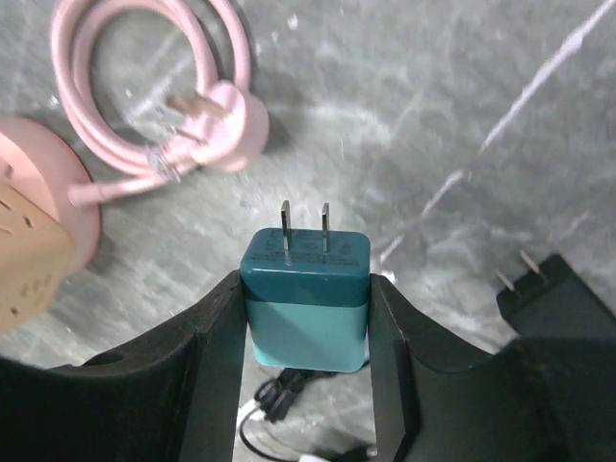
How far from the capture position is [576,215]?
17.6cm

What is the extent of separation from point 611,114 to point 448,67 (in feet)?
0.224

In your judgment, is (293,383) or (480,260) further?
(293,383)

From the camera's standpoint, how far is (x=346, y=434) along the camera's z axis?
24.6cm

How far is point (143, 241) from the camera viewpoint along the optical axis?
24.7 cm

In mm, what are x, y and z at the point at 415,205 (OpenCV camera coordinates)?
(51, -12, 195)

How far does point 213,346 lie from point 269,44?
14.8 centimetres

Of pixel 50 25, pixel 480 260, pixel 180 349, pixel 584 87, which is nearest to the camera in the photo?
pixel 180 349

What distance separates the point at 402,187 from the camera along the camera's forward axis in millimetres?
195

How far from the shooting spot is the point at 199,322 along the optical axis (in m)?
0.097

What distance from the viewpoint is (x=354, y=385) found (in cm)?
23.4

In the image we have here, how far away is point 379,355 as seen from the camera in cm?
11.2

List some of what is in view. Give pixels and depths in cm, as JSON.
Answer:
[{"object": "grey marble table", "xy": [538, 115], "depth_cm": 17.0}, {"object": "round pink socket hub", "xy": [19, 163], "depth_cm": 21.8}, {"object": "teal two-prong charger plug", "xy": [304, 307], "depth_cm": 13.2}, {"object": "black adapter", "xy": [552, 295], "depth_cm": 16.5}]

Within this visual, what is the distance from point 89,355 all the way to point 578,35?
327 millimetres

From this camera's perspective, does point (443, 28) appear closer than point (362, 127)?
Yes

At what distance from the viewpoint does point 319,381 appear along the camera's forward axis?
240 mm

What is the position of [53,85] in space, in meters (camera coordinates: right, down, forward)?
(-0.139, -0.080, 0.234)

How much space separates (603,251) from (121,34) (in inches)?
9.90
